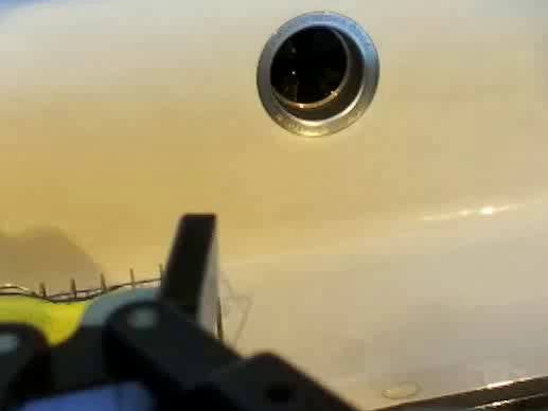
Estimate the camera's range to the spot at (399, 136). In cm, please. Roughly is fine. 54
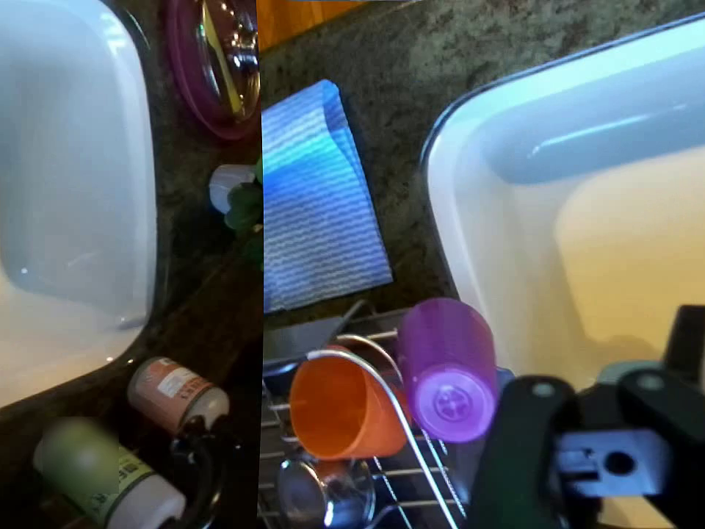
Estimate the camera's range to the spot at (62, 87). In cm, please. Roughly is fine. 37
